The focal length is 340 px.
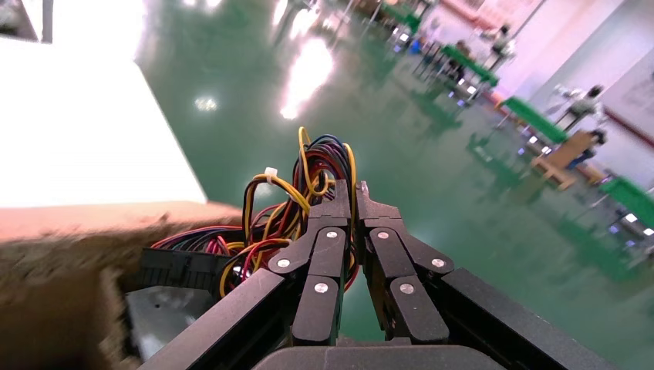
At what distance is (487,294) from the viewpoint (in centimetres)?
8.7

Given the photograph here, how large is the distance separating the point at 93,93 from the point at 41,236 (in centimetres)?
58.6

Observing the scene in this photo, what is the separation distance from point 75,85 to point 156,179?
263 mm

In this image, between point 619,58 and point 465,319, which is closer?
point 465,319

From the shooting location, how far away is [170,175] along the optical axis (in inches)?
22.99

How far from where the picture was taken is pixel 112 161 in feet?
1.78

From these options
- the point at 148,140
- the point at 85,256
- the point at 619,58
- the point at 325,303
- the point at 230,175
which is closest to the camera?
the point at 325,303

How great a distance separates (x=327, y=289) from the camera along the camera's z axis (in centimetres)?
8.9

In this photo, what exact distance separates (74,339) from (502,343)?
0.27 metres

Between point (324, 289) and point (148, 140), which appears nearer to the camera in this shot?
point (324, 289)

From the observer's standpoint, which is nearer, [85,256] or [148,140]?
[85,256]

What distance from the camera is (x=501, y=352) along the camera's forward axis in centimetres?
8.0

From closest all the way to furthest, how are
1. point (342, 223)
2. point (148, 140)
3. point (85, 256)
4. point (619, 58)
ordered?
point (342, 223), point (85, 256), point (148, 140), point (619, 58)

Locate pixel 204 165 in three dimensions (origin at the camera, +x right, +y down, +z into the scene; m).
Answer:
(-0.603, -0.111, 1.625)

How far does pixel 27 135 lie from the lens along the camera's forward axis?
499 millimetres

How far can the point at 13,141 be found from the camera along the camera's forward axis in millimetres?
479

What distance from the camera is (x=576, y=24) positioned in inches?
222.74

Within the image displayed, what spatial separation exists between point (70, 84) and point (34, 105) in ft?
0.31

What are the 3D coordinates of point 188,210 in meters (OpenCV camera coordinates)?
(-0.103, 0.016, 0.246)

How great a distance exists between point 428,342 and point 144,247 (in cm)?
18.7

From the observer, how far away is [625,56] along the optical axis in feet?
17.83

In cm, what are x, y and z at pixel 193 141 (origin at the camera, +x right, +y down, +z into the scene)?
(-69.1, -23.8, 170.3)

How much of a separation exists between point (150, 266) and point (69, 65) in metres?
0.67
